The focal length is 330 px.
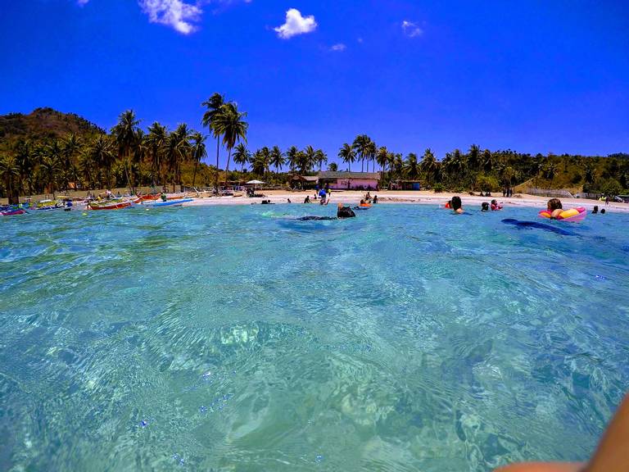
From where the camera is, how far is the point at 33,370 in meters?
4.25

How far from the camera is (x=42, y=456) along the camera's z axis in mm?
2990

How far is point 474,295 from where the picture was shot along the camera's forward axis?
6930 mm

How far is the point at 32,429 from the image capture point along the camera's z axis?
329 centimetres

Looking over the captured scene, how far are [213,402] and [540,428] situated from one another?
10.9ft

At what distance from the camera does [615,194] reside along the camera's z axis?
46375 millimetres

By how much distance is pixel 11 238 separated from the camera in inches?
604

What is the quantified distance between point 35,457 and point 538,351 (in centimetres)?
588

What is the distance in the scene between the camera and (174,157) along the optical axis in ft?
182

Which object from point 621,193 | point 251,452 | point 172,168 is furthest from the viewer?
point 172,168

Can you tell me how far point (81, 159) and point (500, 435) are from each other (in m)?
75.8

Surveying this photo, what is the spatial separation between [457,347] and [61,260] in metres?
11.5

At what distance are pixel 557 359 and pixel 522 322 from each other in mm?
1186

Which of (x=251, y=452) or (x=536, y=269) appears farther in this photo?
(x=536, y=269)

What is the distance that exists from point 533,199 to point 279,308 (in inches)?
1990

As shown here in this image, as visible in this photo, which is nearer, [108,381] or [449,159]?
[108,381]

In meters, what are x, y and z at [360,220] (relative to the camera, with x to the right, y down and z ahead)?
(2.88, -0.94, 20.56)

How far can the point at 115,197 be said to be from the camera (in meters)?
38.9

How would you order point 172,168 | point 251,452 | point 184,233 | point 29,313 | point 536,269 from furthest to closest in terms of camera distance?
point 172,168, point 184,233, point 536,269, point 29,313, point 251,452

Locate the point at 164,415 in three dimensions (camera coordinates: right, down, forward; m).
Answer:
(-1.52, 1.82, 3.35)

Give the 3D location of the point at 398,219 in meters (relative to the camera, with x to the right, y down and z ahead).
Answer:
(5.79, -1.16, 22.83)

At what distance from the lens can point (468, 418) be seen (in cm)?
333

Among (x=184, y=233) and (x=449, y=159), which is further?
(x=449, y=159)
